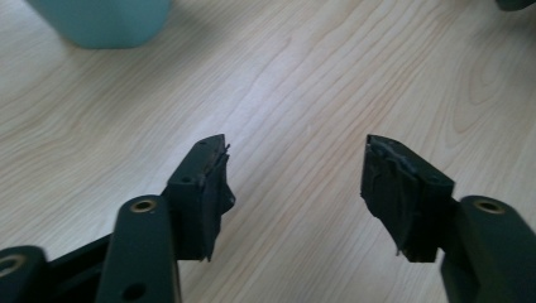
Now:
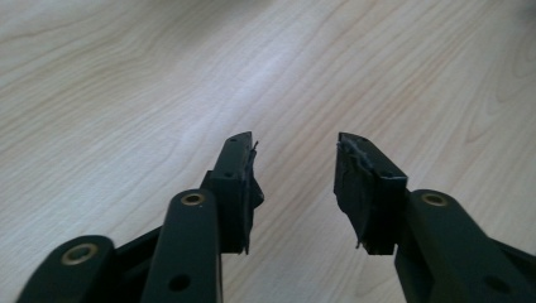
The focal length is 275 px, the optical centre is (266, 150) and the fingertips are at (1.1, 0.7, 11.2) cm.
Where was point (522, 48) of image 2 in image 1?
[476, 73]
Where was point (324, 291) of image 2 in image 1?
out of view
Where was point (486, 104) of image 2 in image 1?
[444, 136]
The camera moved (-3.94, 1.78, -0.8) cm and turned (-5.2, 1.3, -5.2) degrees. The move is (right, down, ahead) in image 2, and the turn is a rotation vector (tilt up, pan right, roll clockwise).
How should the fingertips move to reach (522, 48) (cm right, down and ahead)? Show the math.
Match in image 1: (476, 73)
Lens distortion: small
With the camera's turn undone = (476, 73) rotated by (5.2, -1.3, 5.2) degrees = (479, 67)
Shift in x = 479 - 522 = -43 px
Pixels from centre = 479 - 266 = 213 px
Depth = (focal length * move right - pixels from centre * move ahead) / shift = (275 * (-3.94) - 213 * (-0.8)) / (-43) = (-1083.5 - (-170.4)) / (-43) = -913.1 / (-43) = 21.2 cm
Right of the camera ~ 19.9 cm
Down from the camera ~ -8.0 cm
From the fingertips = (right, down, depth) - fingertips = (19.9, -8.0, 21.2) - (1.1, 0.7, 11.2) = (18.8, -8.7, 10.0) cm
If I closed now, would that point be between the fingertips? no
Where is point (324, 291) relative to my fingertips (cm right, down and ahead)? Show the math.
Match in image 1: out of view, so can't triangulate
Depth by eye ~ 14.5 cm
Right of the camera = (x - centre x) * depth / focal length = (324 - 266) * 14.5 / 275 = 3.1 cm
Down from the camera = (y - centre y) * depth / focal length = (291 - 150) * 14.5 / 275 = 7.4 cm
From the fingertips = (right, down, depth) - fingertips = (3.1, 7.4, 14.5) - (1.1, 0.7, 11.2) = (2.0, 6.7, 3.3) cm
If I closed now, would that point be between the fingertips? no
